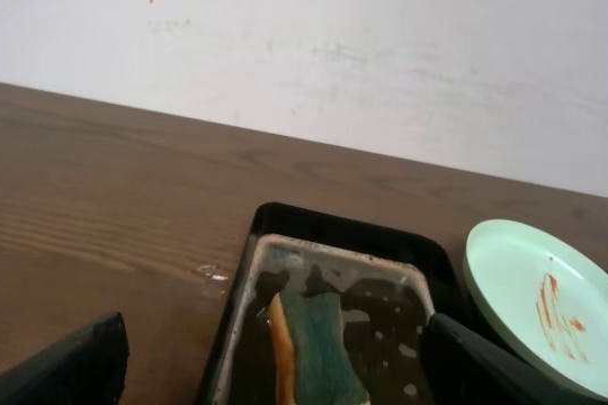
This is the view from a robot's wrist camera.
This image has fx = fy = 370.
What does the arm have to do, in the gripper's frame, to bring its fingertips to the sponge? Right: 0.028 metres, down: 0.128 metres, forward: 0.084 metres
